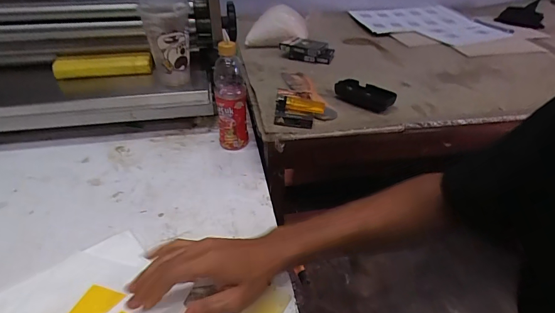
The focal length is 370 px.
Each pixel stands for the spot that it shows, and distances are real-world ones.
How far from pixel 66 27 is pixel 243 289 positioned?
0.69 metres

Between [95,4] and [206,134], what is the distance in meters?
0.33

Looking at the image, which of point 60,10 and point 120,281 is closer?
point 120,281

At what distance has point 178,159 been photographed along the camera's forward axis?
694mm

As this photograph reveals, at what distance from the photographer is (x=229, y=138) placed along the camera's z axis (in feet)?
2.33

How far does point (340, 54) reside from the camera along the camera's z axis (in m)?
0.91

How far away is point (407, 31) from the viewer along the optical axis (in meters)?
1.03

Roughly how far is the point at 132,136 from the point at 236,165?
0.26 meters

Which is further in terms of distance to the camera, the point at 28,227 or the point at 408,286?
the point at 408,286

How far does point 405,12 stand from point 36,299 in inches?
45.49

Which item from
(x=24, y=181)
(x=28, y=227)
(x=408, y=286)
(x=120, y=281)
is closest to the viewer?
(x=120, y=281)

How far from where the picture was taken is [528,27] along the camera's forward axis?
1117mm

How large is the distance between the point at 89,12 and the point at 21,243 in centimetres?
46.6

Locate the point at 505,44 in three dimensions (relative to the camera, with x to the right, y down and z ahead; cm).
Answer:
(58.7, -28.9, 95.6)

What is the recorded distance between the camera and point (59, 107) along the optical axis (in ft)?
2.32

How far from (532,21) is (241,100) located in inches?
39.83

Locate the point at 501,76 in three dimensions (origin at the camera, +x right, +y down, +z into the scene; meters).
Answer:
(0.481, -0.171, 0.798)

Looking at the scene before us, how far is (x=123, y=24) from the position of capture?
76.1 centimetres

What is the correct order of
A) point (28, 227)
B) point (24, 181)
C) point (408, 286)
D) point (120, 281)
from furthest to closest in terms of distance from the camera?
point (408, 286) > point (24, 181) > point (28, 227) > point (120, 281)

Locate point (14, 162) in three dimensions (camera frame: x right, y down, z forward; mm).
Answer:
(-485, 11, 683)

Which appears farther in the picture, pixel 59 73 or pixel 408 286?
pixel 408 286

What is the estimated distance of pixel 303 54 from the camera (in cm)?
87.6

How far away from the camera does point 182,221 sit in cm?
55.0
